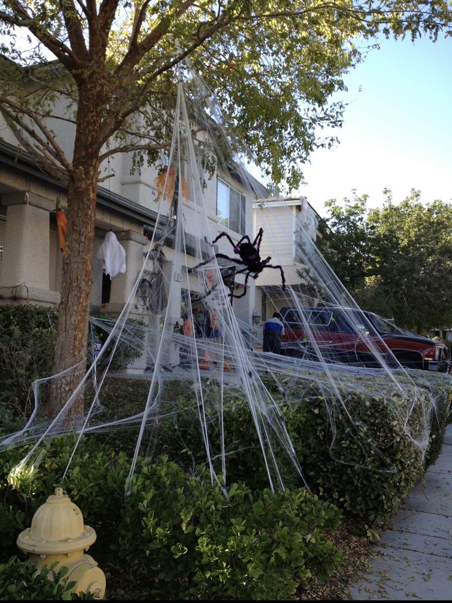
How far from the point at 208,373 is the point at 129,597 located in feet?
7.40

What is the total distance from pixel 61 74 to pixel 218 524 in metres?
6.93

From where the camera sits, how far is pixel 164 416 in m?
5.03

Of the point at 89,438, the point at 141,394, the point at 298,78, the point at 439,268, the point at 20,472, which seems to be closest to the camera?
the point at 20,472

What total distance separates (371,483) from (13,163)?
278 inches

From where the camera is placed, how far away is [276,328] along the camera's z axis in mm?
6734

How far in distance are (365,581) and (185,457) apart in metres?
1.90

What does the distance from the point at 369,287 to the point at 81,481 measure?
2175 centimetres

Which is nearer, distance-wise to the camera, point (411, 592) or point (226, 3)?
point (411, 592)

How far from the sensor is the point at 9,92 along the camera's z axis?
284 inches

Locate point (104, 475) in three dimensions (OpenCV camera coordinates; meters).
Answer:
(-0.84, 1.21, 3.84)

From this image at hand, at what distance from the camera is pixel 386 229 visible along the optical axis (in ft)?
83.7

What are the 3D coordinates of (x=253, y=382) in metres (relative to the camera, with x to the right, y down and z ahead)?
(0.24, 0.72, 4.93)

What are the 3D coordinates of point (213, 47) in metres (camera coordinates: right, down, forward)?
(-0.17, -3.35, 7.31)

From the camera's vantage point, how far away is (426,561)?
15.3ft

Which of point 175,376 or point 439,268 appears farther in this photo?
point 439,268

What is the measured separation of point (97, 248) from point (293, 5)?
715 cm

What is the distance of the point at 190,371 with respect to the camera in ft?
17.8

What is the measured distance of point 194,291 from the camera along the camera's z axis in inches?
206

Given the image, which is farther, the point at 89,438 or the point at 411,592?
the point at 89,438

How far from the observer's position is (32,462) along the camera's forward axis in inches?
159

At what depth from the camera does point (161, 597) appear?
10.4 feet

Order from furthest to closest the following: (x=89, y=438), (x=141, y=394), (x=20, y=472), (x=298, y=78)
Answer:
(x=298, y=78), (x=141, y=394), (x=89, y=438), (x=20, y=472)
